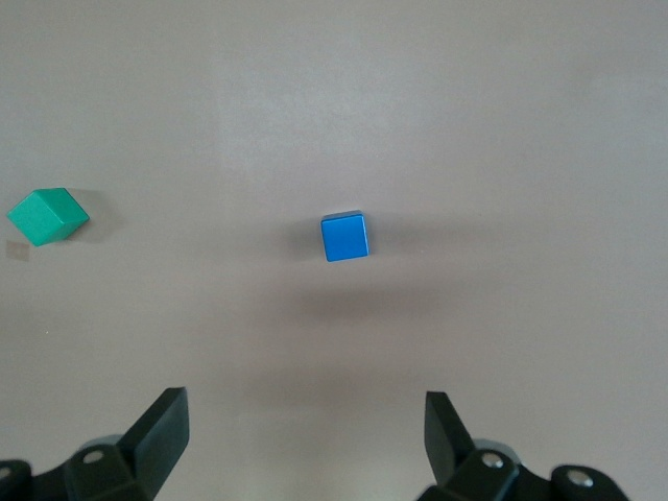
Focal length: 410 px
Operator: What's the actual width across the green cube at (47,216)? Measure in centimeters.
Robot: 6.9 centimeters
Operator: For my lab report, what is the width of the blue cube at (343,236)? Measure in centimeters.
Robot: 5.1 centimeters
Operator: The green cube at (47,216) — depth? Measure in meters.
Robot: 0.468 meters
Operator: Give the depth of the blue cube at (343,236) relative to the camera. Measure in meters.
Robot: 0.464 meters
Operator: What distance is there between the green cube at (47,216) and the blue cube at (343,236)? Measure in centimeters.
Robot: 34.7 centimeters
